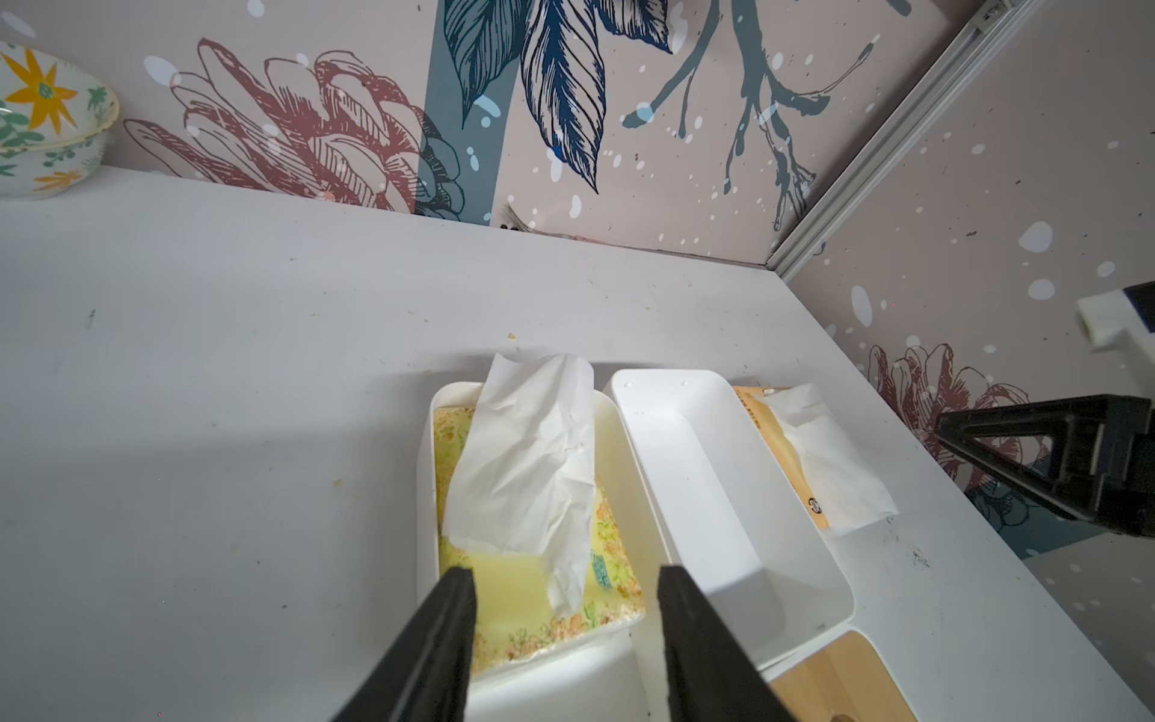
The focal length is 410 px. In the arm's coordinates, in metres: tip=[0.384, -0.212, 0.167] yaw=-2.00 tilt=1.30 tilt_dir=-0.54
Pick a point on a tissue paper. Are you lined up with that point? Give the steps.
Tissue paper: at (519, 500)
Going straight down, the gripper lands at: (444, 696)
Gap right in the picture ~ 0.009 m
Gap up in the picture ~ 0.064 m
Picture right, in the arm's axes = (cos(yaw), sin(yaw)) = (cos(-2.00), sin(-2.00)) = (-0.416, -0.909)
Picture up, in the arm's axes = (-sin(yaw), cos(yaw)) = (0.909, -0.416)
Move = gap right * picture right + gap up * picture up = 0.009 * (-0.416, -0.909) + 0.064 * (0.909, -0.416) = (0.054, -0.035) m
Target = tip + move = (0.384, -0.212) + (0.054, -0.035) = (0.438, -0.247) m
Distance to move = sqrt(0.054**2 + (-0.035)**2) = 0.064 m
Lined up (within 0.02 m)? 0.064 >= 0.02, so no
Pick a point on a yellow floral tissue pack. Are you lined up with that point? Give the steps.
Yellow floral tissue pack: at (519, 630)
Going straight down, the gripper lands at: (444, 696)
Gap right in the picture ~ 0.020 m
Gap up in the picture ~ 0.017 m
Picture right, in the arm's axes = (cos(yaw), sin(yaw)) = (cos(-2.00), sin(-2.00)) = (-0.416, -0.909)
Picture up, in the arm's axes = (-sin(yaw), cos(yaw)) = (0.909, -0.416)
Move = gap right * picture right + gap up * picture up = 0.020 * (-0.416, -0.909) + 0.017 * (0.909, -0.416) = (0.007, -0.025) m
Target = tip + move = (0.384, -0.212) + (0.007, -0.025) = (0.391, -0.237) m
Distance to move = sqrt(0.007**2 + (-0.025)**2) = 0.026 m
Lined up (within 0.02 m)? 0.026 >= 0.02, so no
